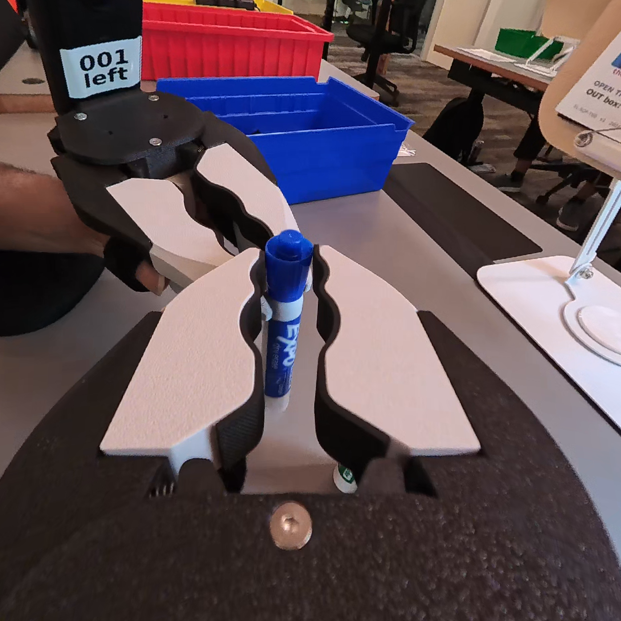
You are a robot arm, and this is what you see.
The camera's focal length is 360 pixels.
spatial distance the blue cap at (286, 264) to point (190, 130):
10.5 cm
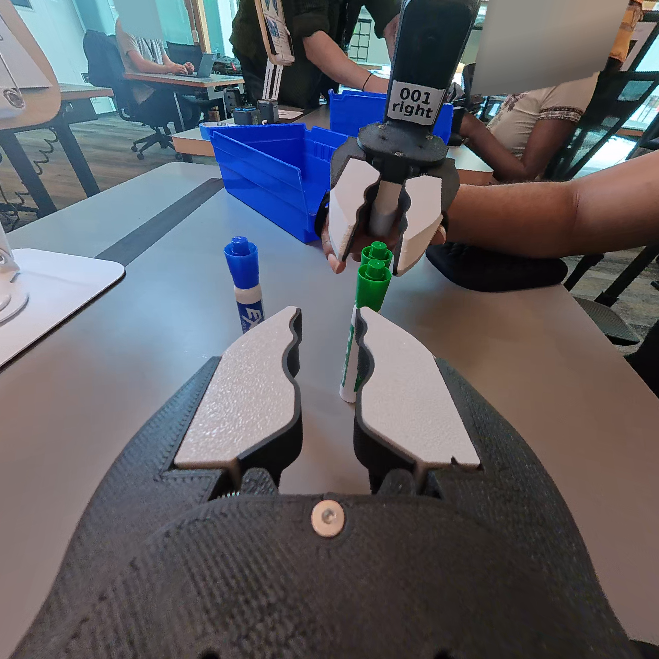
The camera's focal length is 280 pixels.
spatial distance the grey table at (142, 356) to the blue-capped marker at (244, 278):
14.8 cm
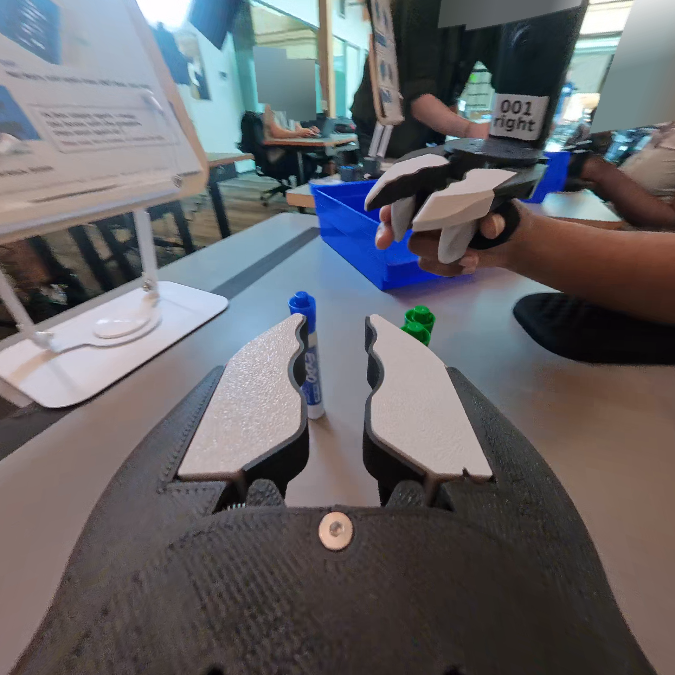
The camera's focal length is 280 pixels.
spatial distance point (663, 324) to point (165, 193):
56.3 cm
